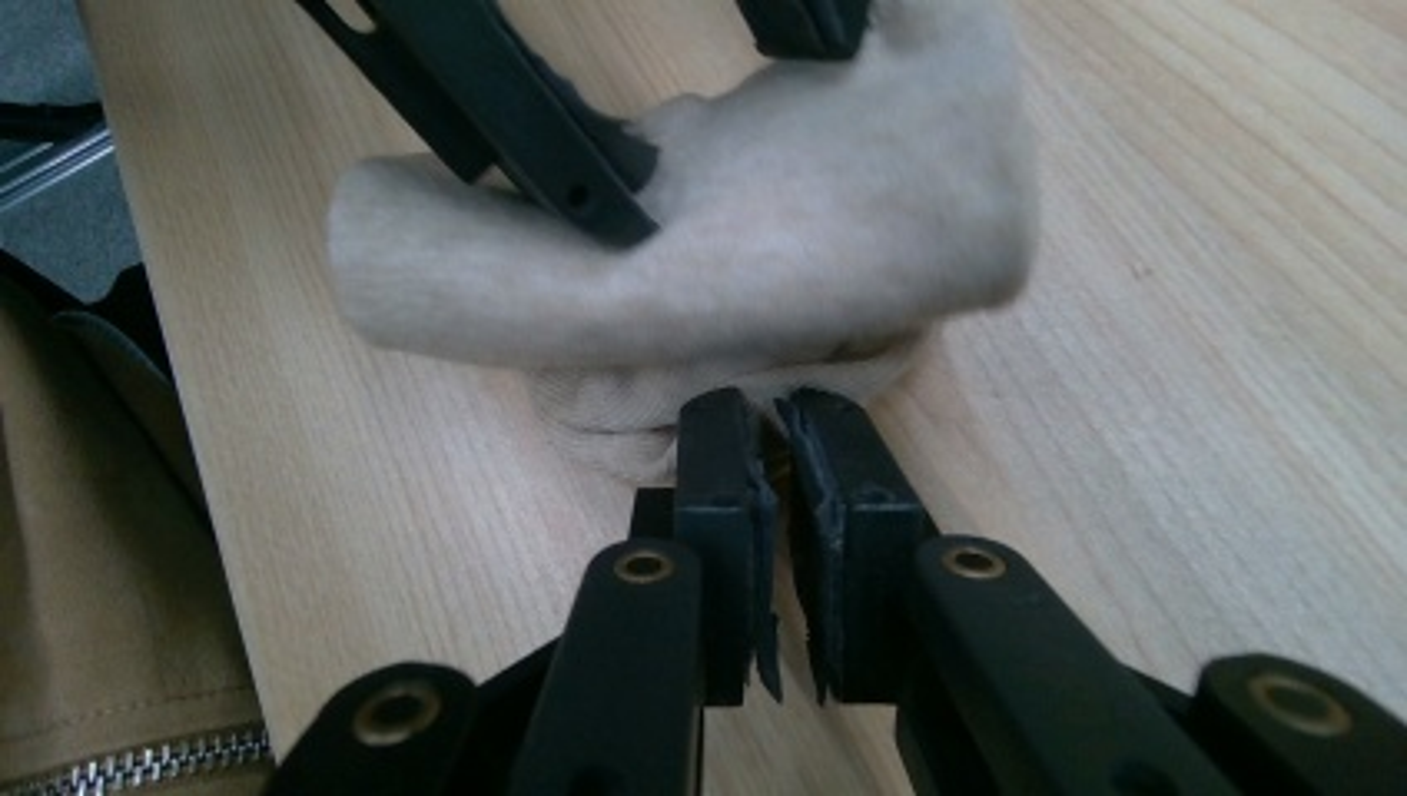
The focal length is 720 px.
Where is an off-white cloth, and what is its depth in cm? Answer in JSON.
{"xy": [837, 197], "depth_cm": 7.9}
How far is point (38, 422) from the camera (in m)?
0.163
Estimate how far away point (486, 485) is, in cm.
12.3
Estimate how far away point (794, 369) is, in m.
0.088
